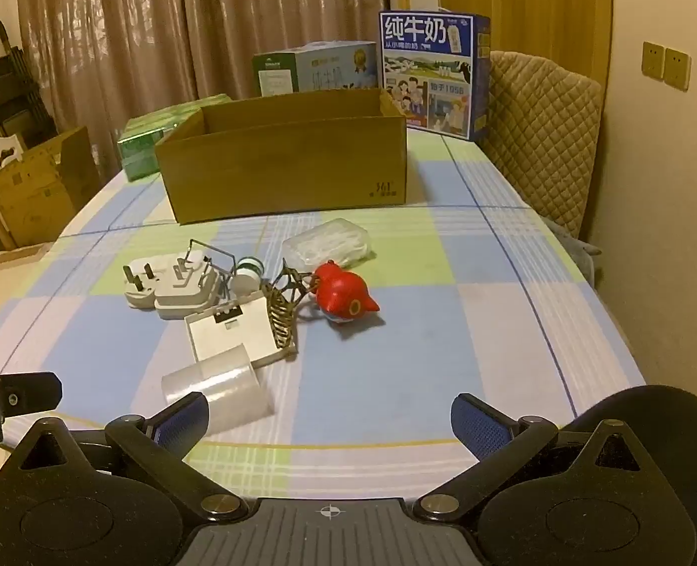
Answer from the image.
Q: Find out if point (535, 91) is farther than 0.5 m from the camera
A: Yes.
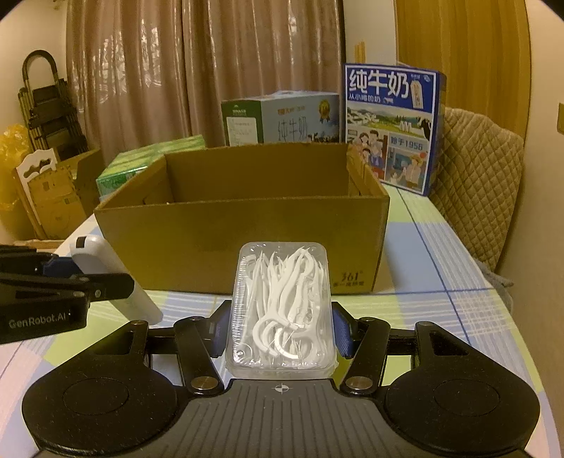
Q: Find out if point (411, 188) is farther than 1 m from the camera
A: No.
